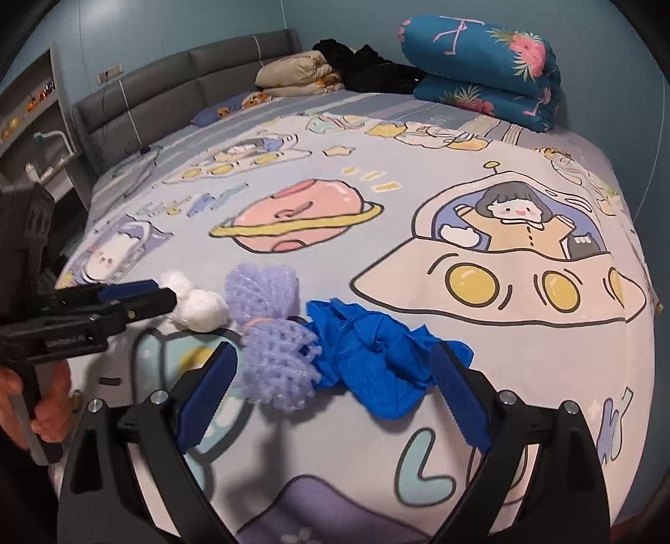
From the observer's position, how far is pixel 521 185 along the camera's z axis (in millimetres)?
260

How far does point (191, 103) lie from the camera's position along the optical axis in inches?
51.46

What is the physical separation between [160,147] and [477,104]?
5.319 feet

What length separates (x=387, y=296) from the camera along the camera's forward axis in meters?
0.193

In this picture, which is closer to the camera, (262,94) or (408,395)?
(408,395)

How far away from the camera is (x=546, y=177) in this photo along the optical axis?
0.265 metres

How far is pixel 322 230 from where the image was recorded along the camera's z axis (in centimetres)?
26.6

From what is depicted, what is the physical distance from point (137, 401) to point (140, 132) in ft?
5.911

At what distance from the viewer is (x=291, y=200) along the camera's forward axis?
320 millimetres

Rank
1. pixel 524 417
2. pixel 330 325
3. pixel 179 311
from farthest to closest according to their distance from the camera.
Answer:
pixel 179 311, pixel 330 325, pixel 524 417

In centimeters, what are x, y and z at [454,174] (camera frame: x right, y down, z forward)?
(16.7, -13.6, 31.4)

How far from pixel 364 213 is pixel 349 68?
1.527 metres

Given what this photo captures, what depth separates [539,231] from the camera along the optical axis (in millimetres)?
205

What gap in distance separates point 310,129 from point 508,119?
74.2 centimetres

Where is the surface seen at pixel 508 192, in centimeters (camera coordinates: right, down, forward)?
(21.7, -9.9, 25.7)

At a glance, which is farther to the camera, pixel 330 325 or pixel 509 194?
pixel 509 194

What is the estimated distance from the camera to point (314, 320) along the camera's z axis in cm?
15.6
